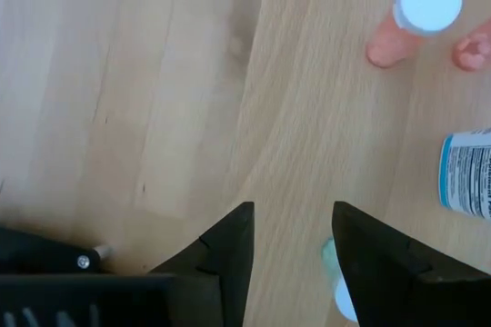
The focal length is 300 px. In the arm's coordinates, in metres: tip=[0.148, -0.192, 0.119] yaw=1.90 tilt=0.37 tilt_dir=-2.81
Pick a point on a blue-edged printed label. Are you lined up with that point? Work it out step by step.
Blue-edged printed label: pixel (474, 149)
Spot straight below the gripper: (281, 198)
Gap right in the image ≈ 0.101 m
Gap up in the image ≈ 0.029 m
Image right, in the arm's axes = (cos(yaw), sin(yaw)) = (cos(1.90), sin(1.90)) = (-0.323, 0.946)
Image up, in the arm's axes = (-sin(yaw), cos(yaw)) = (-0.946, -0.323)
Move = gap right × image right + gap up × image up = 0.101 × (-0.323, 0.946) + 0.029 × (-0.946, -0.323) = (-0.060, 0.086) m
Goal = tip + move = (0.148, -0.192) + (-0.060, 0.086) = (0.088, -0.106) m
Distance to move = √((-0.060)² + 0.086²) = 0.105 m
Lined up (within 0.02 m)? 0.105 ≥ 0.02, so no
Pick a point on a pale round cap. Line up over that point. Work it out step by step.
Pale round cap: pixel (423, 16)
Spot straight below the gripper: (281, 198)
Gap right in the image ≈ 0.060 m
Gap up in the image ≈ 0.085 m
Image right, in the arm's axes = (cos(yaw), sin(yaw)) = (cos(1.90), sin(1.90)) = (-0.323, 0.946)
Image up, in the arm's axes = (-sin(yaw), cos(yaw)) = (-0.946, -0.323)
Move = gap right × image right + gap up × image up = 0.060 × (-0.323, 0.946) + 0.085 × (-0.946, -0.323) = (-0.100, 0.029) m
Goal = tip + move = (0.148, -0.192) + (-0.100, 0.029) = (0.048, -0.163) m
Distance to move = √((-0.100)² + 0.029²) = 0.104 m
Lined up before the move (within 0.02 m)? 0.104 ≥ 0.02, so no
